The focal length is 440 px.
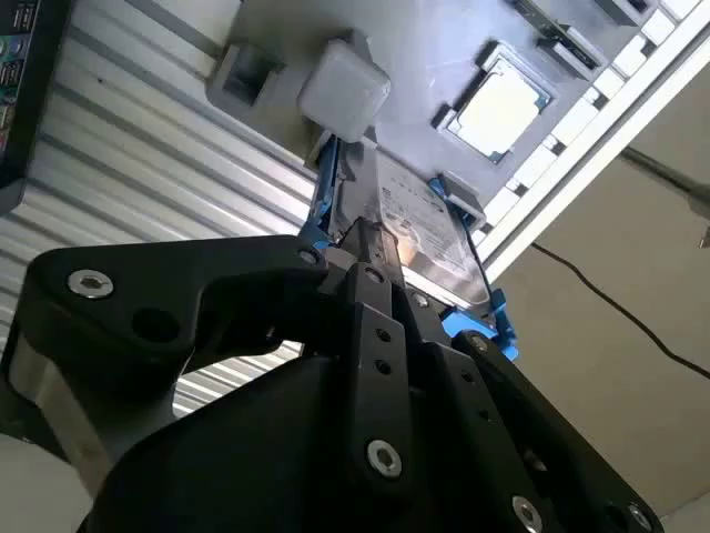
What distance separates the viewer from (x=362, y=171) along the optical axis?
0.256 metres

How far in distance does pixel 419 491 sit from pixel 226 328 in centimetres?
5.3

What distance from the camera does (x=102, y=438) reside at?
0.209 feet

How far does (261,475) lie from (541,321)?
5.311 ft

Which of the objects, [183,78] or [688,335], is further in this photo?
[688,335]

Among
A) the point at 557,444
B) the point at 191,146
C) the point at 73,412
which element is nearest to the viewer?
the point at 73,412

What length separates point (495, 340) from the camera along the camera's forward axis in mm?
220

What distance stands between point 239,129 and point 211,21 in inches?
2.77

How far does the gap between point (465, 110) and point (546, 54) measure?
0.201 ft

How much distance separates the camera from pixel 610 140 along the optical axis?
12.59 inches

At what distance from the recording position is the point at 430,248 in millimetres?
234

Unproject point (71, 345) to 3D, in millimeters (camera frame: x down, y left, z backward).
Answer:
(13, 43, -67)

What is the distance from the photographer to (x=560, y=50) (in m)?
0.272

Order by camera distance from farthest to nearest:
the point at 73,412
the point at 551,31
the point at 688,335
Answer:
the point at 688,335 > the point at 551,31 > the point at 73,412

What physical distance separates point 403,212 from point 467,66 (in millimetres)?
117

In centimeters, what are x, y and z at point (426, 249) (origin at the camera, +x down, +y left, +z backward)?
(-0.8, -3.8, -22.9)

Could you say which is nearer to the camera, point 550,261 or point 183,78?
point 183,78

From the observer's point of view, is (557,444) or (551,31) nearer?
(557,444)

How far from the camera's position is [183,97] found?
0.306m

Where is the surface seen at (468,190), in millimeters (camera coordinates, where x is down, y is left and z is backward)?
(-56, -87, -333)

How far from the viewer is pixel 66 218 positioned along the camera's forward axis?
358 mm

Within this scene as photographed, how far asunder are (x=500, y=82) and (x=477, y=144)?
43mm

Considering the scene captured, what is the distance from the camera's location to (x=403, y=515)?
67mm
